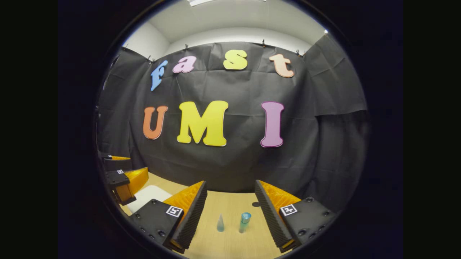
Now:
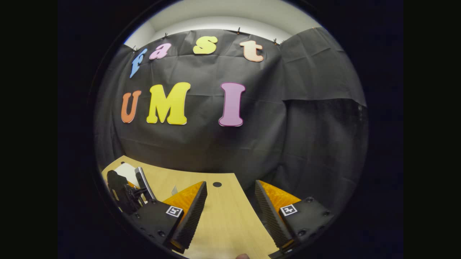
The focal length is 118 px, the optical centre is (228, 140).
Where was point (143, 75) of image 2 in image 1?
[168, 89]
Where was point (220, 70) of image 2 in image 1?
[256, 87]
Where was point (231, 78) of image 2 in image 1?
[269, 96]
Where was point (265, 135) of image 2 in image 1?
[302, 153]
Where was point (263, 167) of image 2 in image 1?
[298, 183]
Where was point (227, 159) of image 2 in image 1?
[266, 179]
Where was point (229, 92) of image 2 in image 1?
[269, 112]
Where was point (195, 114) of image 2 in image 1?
[235, 135]
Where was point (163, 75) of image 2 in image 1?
[194, 91]
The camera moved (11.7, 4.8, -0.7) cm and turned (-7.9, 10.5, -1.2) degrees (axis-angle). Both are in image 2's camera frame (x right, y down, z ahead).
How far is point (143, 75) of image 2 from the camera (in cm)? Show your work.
Same point in image 1: (168, 89)
Lens distortion: too large to triangulate
Depth by eye ≈ 59.3 cm
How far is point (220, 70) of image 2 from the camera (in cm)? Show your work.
Same point in image 1: (256, 87)
Lens distortion: too large to triangulate
Depth by eye ≈ 68.1 cm
